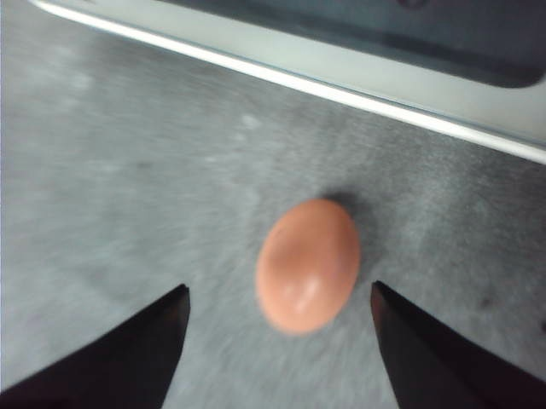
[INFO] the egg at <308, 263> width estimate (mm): 43
